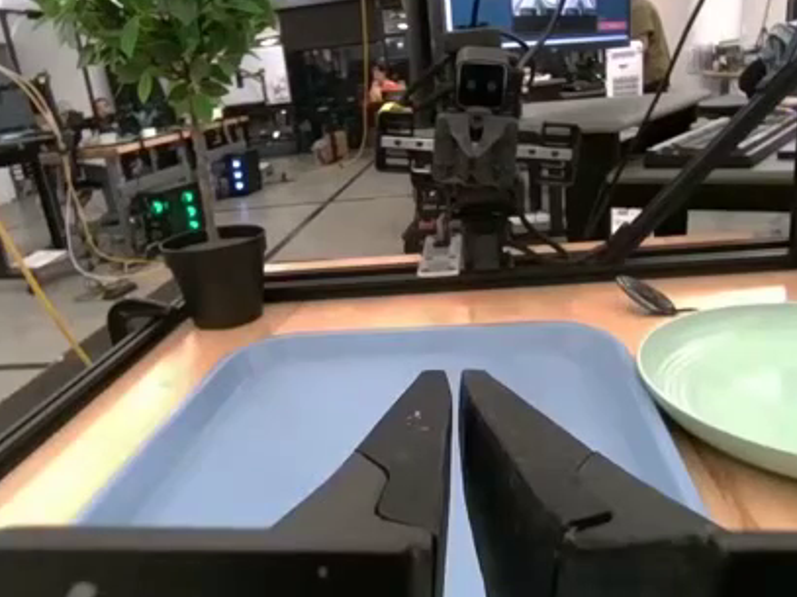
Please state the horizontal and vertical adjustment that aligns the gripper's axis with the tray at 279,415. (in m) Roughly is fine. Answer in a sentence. To center the tray at 279,415 on the tool axis, the gripper moves 0.10m to the left and 0.21m down.
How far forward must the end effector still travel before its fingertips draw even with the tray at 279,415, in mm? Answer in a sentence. The axial distance from the jaws to the tray at 279,415 is 345mm.
